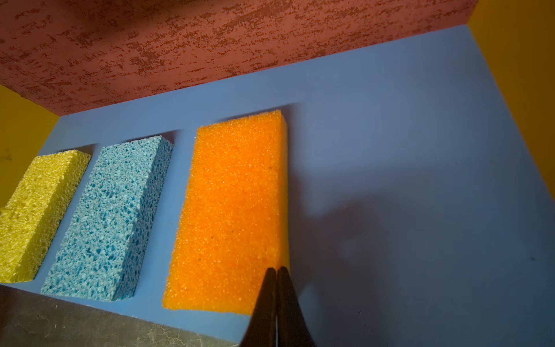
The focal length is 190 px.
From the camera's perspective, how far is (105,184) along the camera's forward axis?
172 millimetres

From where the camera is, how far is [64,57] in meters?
0.373

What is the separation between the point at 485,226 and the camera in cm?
9.5

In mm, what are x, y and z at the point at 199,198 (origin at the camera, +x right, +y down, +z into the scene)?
(-47, 18, 124)

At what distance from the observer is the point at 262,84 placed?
0.183m

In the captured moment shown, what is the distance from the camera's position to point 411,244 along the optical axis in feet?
0.332

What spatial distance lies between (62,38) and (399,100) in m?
0.524

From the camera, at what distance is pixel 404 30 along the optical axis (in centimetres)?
28.8

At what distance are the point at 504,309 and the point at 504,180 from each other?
0.186 feet

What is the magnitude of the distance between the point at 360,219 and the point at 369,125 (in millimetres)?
61

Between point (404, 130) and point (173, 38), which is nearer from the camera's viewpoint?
point (404, 130)

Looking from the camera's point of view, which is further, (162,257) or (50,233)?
(50,233)

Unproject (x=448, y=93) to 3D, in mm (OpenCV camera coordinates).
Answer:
(113, -46, 126)

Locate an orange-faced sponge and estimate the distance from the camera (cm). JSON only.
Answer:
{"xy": [234, 210], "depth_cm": 11.3}

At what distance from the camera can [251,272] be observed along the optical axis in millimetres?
96

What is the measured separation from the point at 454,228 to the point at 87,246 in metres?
0.242

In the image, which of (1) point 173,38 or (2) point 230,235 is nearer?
(2) point 230,235

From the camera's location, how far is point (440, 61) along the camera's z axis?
0.137 meters
